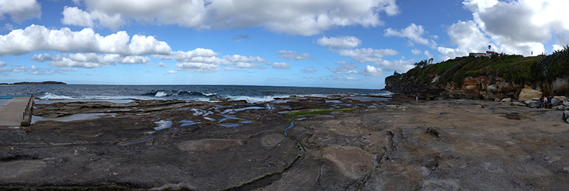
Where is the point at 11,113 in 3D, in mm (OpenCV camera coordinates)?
(-18093, 1179, 16438)

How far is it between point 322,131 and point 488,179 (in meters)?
7.38

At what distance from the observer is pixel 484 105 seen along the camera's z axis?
947 inches

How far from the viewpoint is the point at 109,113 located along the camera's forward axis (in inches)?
810

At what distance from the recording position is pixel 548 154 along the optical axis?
6.84 m

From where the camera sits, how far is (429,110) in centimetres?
2106

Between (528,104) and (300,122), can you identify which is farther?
(528,104)

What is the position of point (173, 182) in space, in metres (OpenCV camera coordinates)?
(-2.81, 2.23, 6.30)

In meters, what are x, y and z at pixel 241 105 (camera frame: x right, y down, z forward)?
(-5.29, 1.22, 30.47)

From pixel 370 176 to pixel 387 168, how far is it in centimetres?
70

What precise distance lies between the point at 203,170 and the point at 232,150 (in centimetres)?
215

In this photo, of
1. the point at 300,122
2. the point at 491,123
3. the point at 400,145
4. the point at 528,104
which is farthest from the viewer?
the point at 528,104

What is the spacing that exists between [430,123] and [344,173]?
865cm

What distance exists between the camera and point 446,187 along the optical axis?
17.7 ft

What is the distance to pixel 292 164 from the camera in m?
7.95

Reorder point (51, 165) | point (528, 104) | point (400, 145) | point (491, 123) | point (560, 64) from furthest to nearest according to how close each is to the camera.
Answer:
point (560, 64)
point (528, 104)
point (491, 123)
point (400, 145)
point (51, 165)

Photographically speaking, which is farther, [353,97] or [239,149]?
[353,97]

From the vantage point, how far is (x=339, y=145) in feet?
32.2

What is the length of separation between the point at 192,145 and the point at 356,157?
6272 millimetres

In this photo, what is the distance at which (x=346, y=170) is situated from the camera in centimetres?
718

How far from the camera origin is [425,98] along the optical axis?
46188 millimetres

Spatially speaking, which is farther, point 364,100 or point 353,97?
point 353,97

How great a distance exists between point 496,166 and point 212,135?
10511 mm
